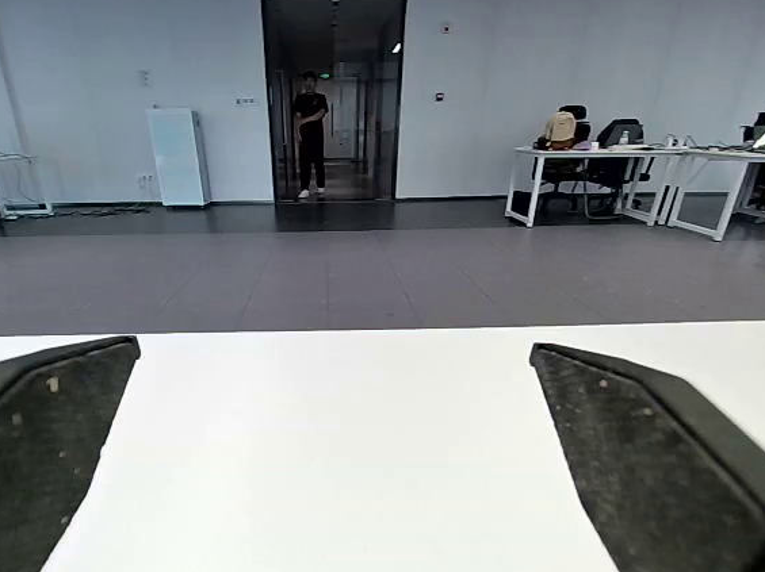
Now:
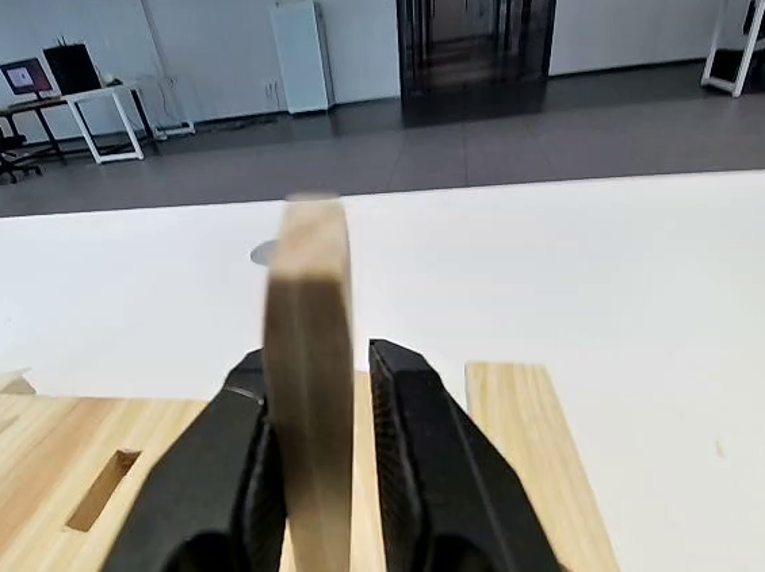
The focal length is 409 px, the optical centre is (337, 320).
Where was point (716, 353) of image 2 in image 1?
[414, 541]
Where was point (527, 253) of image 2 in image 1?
[292, 415]
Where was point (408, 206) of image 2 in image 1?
[204, 350]
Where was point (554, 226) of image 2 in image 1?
[325, 382]
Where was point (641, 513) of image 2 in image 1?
out of view
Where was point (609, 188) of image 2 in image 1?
[380, 341]
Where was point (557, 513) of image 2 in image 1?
out of view
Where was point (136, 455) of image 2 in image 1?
out of view
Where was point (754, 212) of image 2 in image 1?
[480, 373]
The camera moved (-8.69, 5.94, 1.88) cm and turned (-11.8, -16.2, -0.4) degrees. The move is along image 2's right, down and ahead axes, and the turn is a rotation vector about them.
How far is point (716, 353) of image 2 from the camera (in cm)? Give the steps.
Match in image 1: (414, 541)
Lens distortion: small
Without the rotation = (414, 541) rotated by (11.8, 16.2, 0.4) degrees = (530, 457)
Shift in x = 530 - 716 = -186 px
Pixels from centre = 530 - 337 = 193 px
Depth = (focal length * move right - pixels from centre * move ahead) / shift = (409 * (-8.69) - 193 * 1.88) / (-186) = (-3554.21 - 362.84) / (-186) = -3917.05 / (-186) = 21.1 cm
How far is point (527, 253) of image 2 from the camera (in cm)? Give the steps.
Match in image 1: (292, 415)
Lens distortion: small
Without the rotation = (292, 415) rotated by (11.8, 16.2, 0.4) degrees = (408, 329)
Shift in x = 408 - 527 = -119 px
Pixels from centre = 408 - 337 = 71 px
Depth = (focal length * move right - pixels from centre * move ahead) / shift = (409 * (-8.69) - 71 * 1.88) / (-119) = (-3554.21 - 133.48) / (-119) = -3687.69 / (-119) = 31.0 cm
